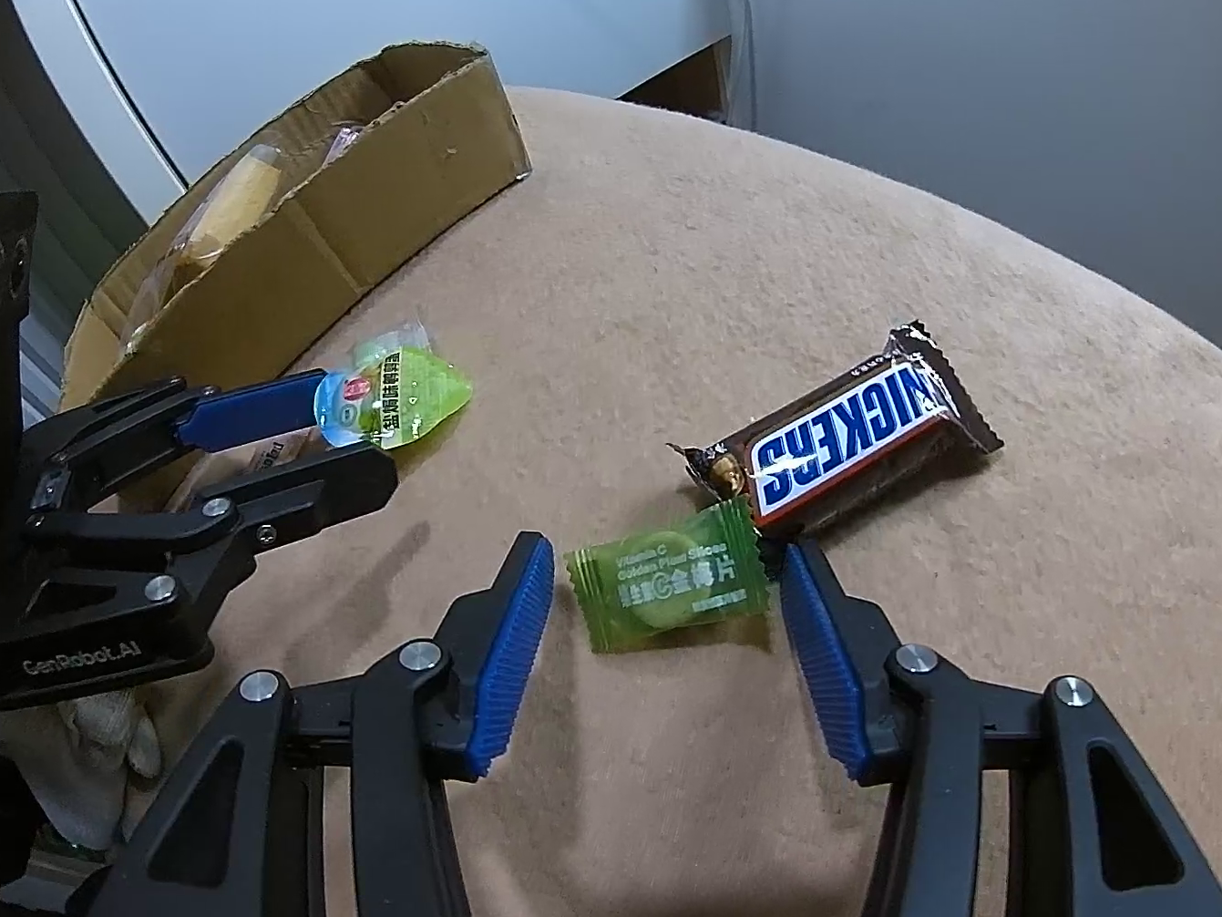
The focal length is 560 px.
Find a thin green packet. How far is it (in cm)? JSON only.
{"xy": [694, 572], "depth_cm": 11.4}
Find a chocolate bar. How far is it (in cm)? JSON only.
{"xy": [862, 433], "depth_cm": 11.7}
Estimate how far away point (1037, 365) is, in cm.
13.7
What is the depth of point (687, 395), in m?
0.156
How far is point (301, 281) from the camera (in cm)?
18.6
